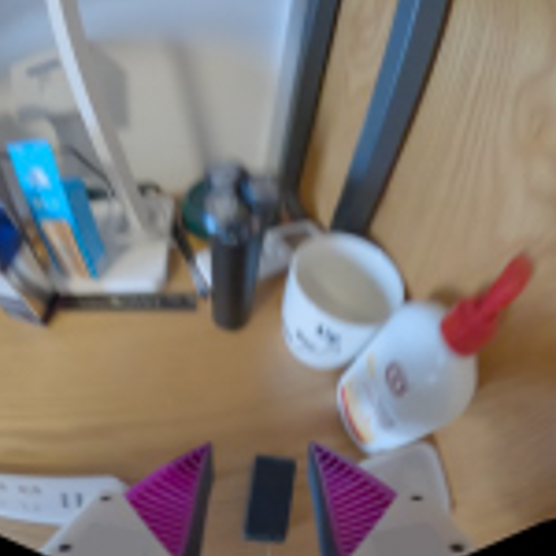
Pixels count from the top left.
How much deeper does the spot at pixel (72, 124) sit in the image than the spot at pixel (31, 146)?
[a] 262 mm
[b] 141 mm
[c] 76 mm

[b]

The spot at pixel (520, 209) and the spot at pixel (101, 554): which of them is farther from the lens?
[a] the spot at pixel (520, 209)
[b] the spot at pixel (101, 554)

[a]

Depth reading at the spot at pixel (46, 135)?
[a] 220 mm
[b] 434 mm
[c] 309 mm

[c]

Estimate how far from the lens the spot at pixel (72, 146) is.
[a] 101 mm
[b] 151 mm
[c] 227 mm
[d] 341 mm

[d]

